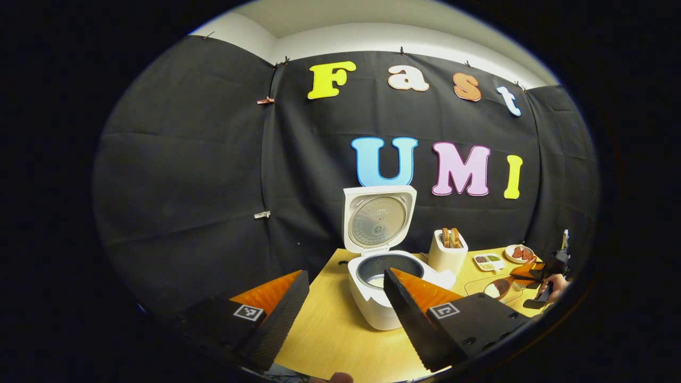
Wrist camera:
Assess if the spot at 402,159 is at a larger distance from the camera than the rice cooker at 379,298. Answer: Yes.
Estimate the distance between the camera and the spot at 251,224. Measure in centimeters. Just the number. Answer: 80.7
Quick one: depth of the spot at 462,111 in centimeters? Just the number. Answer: 63.9
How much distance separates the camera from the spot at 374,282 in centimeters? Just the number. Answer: 52.6
